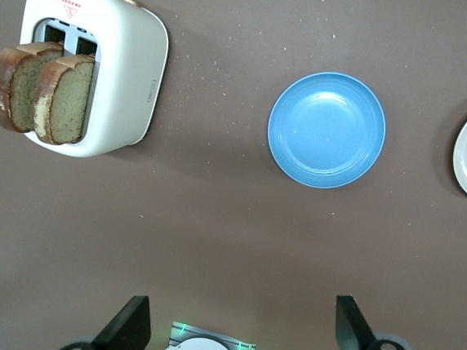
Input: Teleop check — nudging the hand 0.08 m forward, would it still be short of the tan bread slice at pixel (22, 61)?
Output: yep
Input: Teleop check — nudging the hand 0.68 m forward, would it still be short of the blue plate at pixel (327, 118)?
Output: nope
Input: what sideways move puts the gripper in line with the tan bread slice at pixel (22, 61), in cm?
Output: left by 26 cm
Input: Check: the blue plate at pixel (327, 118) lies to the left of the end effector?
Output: nope
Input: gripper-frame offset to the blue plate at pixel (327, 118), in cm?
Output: right by 12 cm / up by 14 cm / forward by 40 cm
